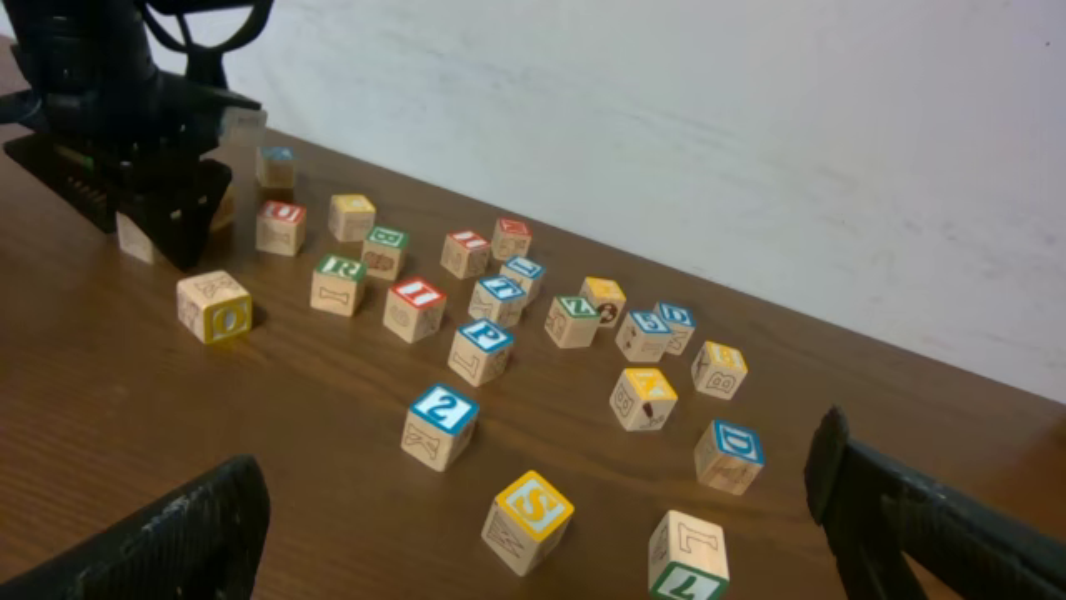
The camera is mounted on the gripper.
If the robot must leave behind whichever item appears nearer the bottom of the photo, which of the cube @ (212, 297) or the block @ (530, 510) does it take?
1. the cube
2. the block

1

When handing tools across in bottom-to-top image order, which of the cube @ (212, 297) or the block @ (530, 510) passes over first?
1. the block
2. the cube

1

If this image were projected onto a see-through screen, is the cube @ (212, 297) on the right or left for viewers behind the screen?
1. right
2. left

1

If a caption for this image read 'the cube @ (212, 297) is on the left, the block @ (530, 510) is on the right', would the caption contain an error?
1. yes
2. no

2

